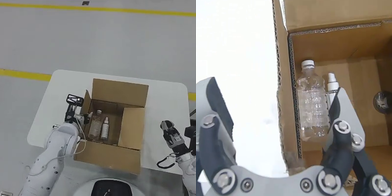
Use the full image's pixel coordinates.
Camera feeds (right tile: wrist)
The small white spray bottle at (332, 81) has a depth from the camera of 328 mm.
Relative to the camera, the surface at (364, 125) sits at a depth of 357 mm.
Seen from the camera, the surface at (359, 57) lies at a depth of 369 mm.
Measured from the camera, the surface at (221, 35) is 381 mm away.
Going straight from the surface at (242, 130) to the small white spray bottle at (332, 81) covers 255 mm.
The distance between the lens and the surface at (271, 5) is 387 mm.
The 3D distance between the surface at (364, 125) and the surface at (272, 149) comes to 231 mm.
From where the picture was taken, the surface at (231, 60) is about 375 mm away.
